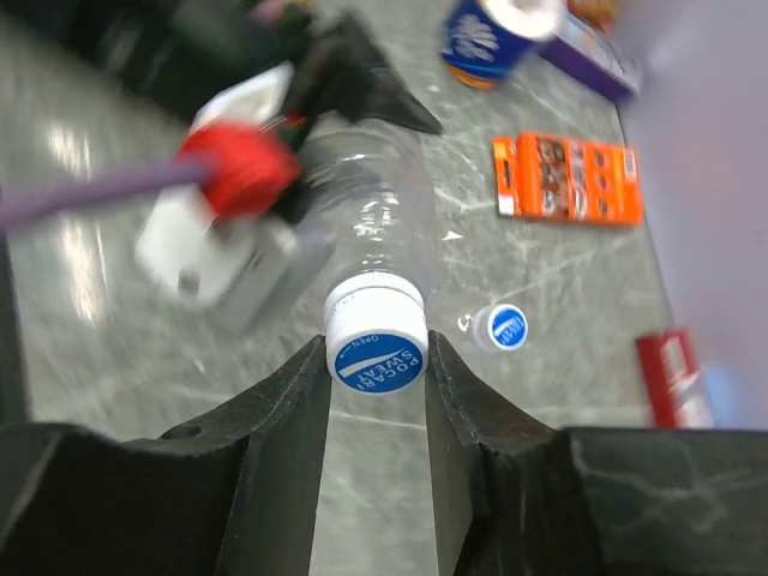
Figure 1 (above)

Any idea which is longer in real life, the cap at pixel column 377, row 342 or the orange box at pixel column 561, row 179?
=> The orange box.
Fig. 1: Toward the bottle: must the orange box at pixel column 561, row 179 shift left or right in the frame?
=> Left.
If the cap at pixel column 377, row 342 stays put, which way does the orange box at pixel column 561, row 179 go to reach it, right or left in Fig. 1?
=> Left.
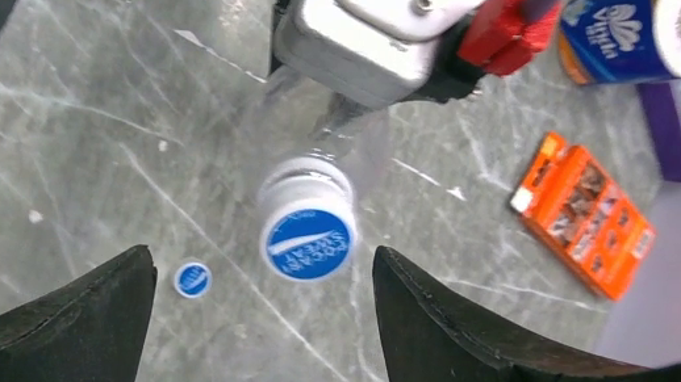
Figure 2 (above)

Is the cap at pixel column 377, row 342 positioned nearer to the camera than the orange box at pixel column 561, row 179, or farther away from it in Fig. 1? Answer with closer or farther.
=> Closer.
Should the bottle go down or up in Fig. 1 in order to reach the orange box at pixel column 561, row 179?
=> Up.
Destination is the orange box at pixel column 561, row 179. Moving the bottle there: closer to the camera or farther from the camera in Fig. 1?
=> Farther.
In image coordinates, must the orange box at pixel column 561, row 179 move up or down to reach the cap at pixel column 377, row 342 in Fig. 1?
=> Down.
